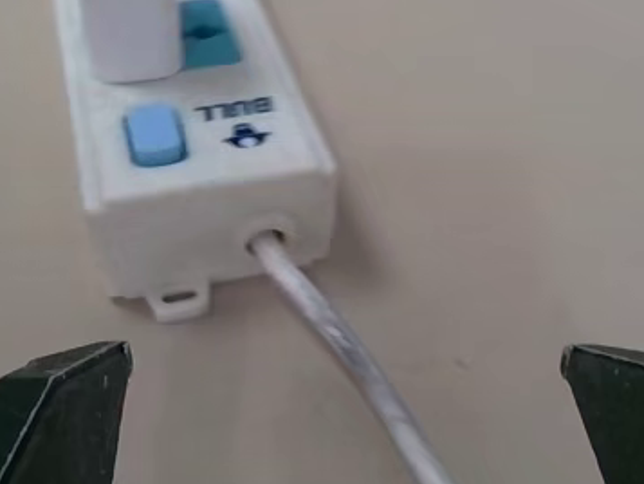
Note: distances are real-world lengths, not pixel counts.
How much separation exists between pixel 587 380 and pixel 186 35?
149 mm

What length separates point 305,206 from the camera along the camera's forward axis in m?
0.172

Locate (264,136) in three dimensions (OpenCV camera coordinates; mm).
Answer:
(-14, -25, 174)

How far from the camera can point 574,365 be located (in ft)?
0.339

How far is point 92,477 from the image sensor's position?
0.270 ft

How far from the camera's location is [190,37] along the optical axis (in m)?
0.202

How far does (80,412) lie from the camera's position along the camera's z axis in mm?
79

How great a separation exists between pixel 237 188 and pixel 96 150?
34mm

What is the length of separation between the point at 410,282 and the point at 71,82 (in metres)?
0.103

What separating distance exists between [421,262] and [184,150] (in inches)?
2.84

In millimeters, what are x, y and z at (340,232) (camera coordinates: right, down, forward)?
(5, -3, 204)

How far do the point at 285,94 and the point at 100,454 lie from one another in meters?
0.119

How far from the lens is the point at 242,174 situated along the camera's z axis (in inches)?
6.42

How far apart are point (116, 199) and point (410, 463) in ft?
0.273

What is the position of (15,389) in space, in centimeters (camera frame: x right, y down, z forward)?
(-3.2, 1.5, 7.2)

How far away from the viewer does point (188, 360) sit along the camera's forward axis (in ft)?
0.557

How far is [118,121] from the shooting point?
0.565 ft

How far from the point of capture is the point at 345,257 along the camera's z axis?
0.198m
